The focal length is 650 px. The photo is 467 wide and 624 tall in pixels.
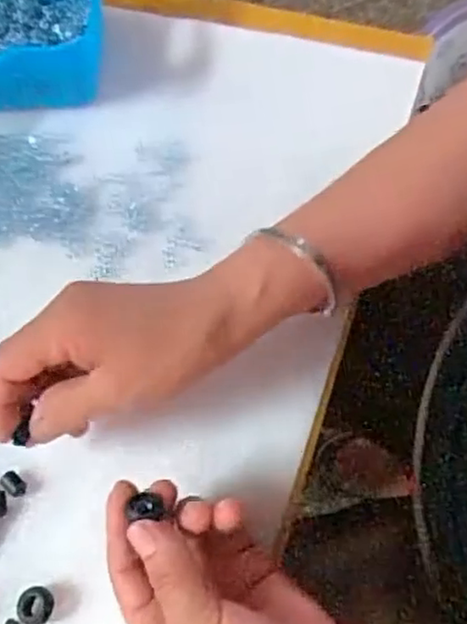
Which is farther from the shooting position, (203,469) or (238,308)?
(203,469)

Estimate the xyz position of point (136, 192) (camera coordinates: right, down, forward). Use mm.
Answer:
(-64, -79, 427)

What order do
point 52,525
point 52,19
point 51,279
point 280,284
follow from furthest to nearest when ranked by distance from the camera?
point 52,19 → point 51,279 → point 52,525 → point 280,284

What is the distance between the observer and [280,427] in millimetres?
375

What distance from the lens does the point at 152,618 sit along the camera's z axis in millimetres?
293

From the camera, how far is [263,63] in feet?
1.53

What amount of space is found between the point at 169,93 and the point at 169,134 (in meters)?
0.03

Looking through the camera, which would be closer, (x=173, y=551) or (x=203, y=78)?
(x=173, y=551)

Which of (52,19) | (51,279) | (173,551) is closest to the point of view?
(173,551)

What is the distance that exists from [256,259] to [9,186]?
0.20m

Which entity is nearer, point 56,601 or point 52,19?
point 56,601

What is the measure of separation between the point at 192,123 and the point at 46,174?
10.9 cm

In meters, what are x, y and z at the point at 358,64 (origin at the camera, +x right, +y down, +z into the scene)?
(0.087, -0.173, 0.457)

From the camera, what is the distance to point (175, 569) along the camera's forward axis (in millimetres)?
284

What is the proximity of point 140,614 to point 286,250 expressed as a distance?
181 mm

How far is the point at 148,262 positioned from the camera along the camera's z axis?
41.1cm

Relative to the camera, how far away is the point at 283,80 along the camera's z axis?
463 mm

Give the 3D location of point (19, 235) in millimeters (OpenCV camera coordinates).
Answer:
(-137, -49, 415)

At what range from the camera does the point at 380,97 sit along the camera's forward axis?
1.507 feet

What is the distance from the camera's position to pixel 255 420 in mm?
375

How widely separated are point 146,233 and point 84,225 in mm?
40

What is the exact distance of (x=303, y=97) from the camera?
1.522ft

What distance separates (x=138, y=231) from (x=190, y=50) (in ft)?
0.48
